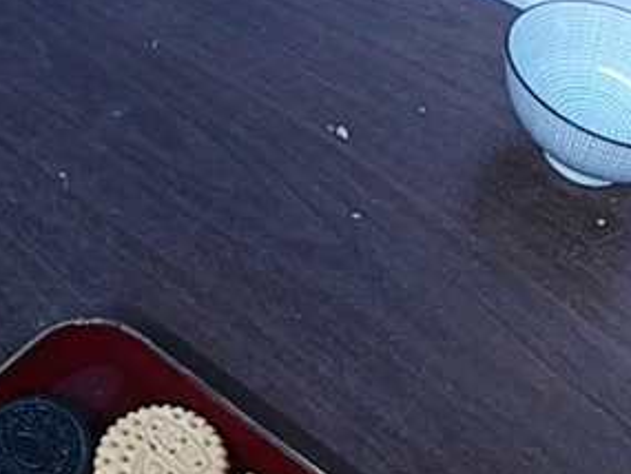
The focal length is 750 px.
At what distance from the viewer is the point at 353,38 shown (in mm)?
434

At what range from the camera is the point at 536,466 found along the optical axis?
0.277 metres

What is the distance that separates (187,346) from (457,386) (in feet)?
0.364

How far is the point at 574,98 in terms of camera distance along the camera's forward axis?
1.244 feet

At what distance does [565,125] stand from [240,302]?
160mm

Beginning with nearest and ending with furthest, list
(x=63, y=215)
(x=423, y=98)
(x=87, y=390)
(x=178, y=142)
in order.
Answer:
(x=87, y=390)
(x=63, y=215)
(x=178, y=142)
(x=423, y=98)

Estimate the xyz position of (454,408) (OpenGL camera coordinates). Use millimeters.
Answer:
(56, -67, -291)

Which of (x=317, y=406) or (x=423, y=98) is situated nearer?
(x=317, y=406)

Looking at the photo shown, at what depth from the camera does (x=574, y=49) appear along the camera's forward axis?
37.9 centimetres

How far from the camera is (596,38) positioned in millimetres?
377

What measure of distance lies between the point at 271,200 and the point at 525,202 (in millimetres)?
125

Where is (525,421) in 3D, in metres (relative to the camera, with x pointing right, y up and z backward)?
(0.086, -0.073, -0.289)

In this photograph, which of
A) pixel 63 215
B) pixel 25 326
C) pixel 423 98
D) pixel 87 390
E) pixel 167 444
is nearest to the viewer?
pixel 167 444

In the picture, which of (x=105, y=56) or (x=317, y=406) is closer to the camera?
(x=317, y=406)

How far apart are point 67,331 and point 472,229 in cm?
18.8

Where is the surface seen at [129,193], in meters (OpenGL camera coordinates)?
(-0.088, 0.021, -0.350)

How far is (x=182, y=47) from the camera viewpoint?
421mm

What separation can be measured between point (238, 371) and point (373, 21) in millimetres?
249

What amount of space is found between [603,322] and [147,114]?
24.9 centimetres

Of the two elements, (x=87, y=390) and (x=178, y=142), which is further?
(x=178, y=142)

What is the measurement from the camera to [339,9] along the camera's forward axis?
453 mm

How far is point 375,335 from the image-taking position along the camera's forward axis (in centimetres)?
31.0

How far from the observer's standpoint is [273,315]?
0.313 meters
